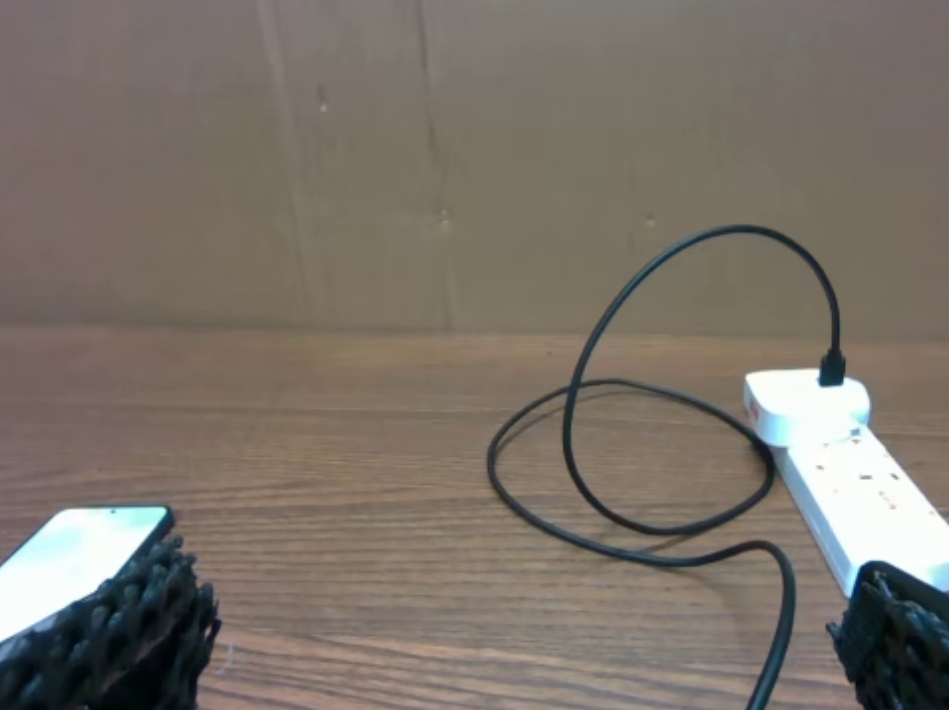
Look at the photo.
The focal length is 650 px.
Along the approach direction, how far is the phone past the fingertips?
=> About 21.5 centimeters
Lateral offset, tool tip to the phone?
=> Left 26.5 centimeters
